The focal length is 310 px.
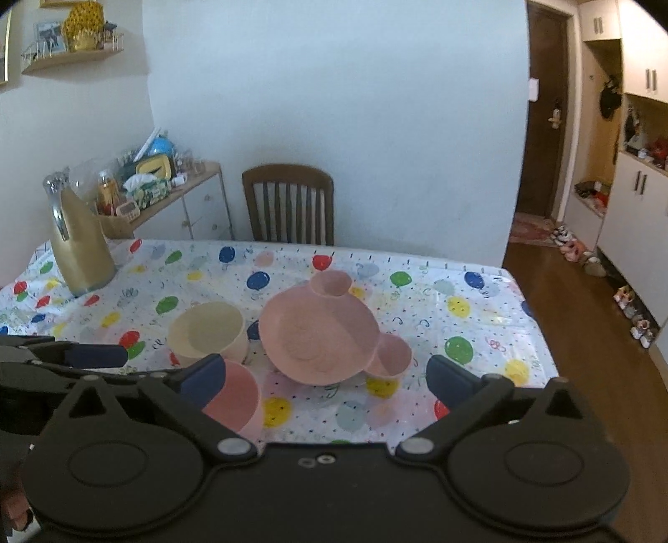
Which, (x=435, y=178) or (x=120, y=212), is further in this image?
(x=435, y=178)

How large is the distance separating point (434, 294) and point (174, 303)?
1.533 feet

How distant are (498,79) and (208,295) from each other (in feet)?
3.933

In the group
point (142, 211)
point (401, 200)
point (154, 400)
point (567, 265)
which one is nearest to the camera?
point (154, 400)

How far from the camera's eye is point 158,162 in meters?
1.063

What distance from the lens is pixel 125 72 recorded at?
89.9 centimetres

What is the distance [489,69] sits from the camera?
0.829 meters

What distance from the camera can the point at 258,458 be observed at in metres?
0.053

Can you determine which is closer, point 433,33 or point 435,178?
point 433,33

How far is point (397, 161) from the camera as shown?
1.131 metres

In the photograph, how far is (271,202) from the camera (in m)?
1.321

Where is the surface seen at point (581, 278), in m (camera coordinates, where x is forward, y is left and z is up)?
(1.730, -1.881, 0.046)

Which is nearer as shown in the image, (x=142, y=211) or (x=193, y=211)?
(x=142, y=211)

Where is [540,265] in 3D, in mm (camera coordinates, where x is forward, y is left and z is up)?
(1887, -1554, 143)

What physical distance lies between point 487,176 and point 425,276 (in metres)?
0.810

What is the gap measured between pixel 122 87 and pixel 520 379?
5.304 ft

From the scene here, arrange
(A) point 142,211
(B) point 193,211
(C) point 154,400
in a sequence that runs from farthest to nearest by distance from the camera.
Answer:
(B) point 193,211, (A) point 142,211, (C) point 154,400

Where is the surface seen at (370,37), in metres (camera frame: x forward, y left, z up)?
(0.869, -0.157, 0.908)

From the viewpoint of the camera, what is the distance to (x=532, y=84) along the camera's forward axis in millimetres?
1854

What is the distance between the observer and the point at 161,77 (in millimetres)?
1044

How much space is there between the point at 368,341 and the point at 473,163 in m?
0.996

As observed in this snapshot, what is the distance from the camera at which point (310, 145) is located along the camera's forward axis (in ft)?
3.829

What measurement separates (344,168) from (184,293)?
34.52 inches
